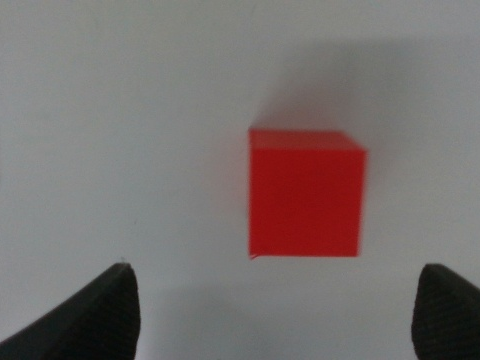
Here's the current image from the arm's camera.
**Question:** How much should the hand move in the plane normal to the approach direction to point right at the red cube at column 305, row 193?
**Answer:** Right 1.6 cm; up 0.3 cm

